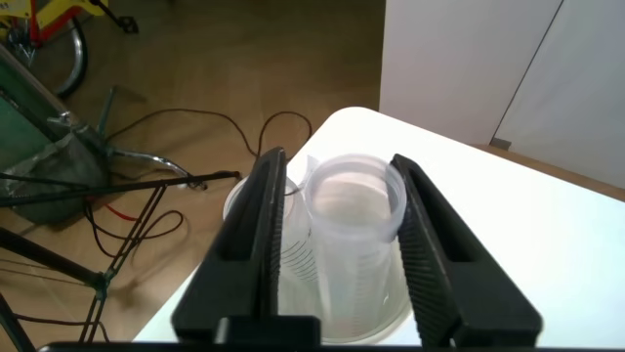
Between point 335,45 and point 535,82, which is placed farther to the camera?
point 335,45

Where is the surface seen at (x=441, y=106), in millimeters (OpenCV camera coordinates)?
(431, -219, 1003)

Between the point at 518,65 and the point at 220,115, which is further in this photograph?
the point at 220,115

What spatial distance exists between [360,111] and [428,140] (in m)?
0.067

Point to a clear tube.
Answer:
[354,235]

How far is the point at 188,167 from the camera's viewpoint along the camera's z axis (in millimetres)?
1303

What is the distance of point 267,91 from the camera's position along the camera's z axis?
149.7 cm

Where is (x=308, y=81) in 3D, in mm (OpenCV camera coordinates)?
(7, -440, 1492)

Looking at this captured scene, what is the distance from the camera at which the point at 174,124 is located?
4.811 feet

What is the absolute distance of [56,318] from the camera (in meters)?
1.013

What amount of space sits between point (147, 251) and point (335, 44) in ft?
4.210

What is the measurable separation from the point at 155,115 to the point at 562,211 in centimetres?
162.4

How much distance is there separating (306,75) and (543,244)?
1.422 meters

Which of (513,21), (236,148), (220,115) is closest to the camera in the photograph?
(513,21)

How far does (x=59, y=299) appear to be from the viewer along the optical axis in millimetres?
1048

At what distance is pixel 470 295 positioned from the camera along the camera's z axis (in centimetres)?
6.7

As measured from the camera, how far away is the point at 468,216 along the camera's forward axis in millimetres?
223

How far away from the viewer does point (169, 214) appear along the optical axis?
1.160 metres
